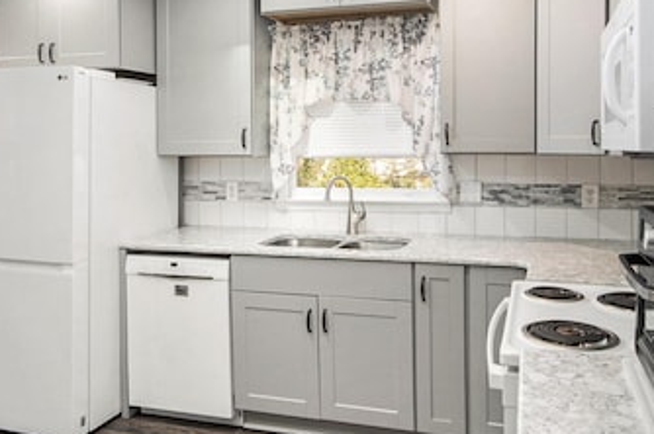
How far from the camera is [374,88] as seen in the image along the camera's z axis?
3.17m

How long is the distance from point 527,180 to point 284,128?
1.29 m

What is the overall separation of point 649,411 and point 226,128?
251 centimetres

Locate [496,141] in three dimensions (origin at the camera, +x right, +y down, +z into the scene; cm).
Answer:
(77, -35, 275)

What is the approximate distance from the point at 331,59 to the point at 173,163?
109cm

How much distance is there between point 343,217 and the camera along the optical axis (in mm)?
3351

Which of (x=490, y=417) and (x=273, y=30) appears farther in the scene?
(x=273, y=30)

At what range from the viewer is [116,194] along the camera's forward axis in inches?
121

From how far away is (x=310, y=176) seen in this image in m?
3.47

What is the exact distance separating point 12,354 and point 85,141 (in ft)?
3.40

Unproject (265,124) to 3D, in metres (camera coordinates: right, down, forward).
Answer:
(-0.33, -0.51, 3.31)

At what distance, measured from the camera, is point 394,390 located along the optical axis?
2751 millimetres

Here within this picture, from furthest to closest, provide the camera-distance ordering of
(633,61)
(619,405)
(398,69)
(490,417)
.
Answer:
(398,69), (490,417), (633,61), (619,405)

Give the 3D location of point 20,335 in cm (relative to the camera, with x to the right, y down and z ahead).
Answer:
(-140, 53, 296)

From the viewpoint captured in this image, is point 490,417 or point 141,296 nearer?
point 490,417

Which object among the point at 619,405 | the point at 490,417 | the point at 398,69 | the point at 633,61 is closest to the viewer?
the point at 619,405

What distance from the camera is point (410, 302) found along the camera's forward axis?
2.68m

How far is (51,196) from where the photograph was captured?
2835mm

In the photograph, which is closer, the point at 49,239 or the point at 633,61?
the point at 633,61

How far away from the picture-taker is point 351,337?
2791 mm

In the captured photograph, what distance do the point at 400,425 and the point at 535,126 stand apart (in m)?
1.43

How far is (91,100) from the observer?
9.42 feet

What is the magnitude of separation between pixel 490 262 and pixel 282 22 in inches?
66.9
